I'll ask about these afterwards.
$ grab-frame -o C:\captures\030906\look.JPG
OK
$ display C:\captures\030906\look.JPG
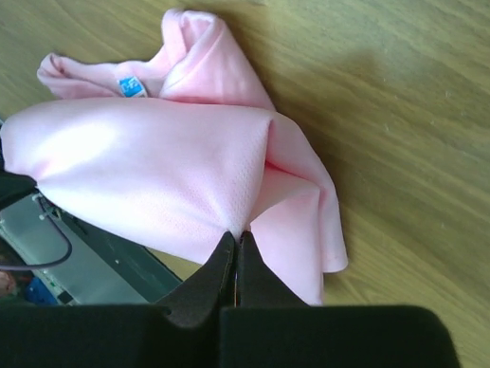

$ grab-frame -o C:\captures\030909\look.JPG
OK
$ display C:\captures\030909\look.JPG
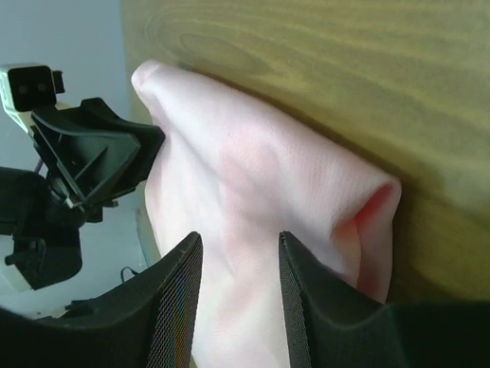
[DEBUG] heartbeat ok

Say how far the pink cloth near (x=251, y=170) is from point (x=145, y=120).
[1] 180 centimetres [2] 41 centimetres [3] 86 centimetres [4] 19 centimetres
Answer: [2] 41 centimetres
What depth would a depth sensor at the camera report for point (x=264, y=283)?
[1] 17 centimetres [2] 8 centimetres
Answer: [1] 17 centimetres
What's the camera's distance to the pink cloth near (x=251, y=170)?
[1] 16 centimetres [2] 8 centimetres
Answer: [1] 16 centimetres
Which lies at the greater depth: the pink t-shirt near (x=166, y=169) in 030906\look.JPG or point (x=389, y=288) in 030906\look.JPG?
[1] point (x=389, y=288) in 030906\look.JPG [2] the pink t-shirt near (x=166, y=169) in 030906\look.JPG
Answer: [1] point (x=389, y=288) in 030906\look.JPG
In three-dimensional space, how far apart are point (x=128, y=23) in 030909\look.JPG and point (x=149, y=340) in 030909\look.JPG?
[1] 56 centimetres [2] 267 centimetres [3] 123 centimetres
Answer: [1] 56 centimetres
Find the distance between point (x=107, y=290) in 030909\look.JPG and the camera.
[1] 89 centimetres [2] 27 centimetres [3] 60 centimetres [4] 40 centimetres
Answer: [1] 89 centimetres
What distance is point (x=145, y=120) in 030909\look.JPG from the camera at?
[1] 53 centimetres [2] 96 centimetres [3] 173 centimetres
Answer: [1] 53 centimetres
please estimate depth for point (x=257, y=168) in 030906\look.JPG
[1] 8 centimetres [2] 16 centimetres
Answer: [2] 16 centimetres
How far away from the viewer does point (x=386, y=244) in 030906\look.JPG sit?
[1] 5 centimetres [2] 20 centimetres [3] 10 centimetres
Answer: [2] 20 centimetres
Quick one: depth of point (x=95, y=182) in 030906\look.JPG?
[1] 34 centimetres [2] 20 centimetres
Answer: [2] 20 centimetres
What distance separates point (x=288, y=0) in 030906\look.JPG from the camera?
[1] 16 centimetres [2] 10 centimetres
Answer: [1] 16 centimetres
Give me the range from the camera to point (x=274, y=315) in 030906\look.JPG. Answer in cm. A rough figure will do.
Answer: 3 centimetres.
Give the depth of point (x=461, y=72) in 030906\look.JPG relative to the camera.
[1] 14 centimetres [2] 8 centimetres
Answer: [1] 14 centimetres
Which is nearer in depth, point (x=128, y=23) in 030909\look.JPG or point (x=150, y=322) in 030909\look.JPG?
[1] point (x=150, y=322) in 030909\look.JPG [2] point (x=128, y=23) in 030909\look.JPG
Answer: [1] point (x=150, y=322) in 030909\look.JPG
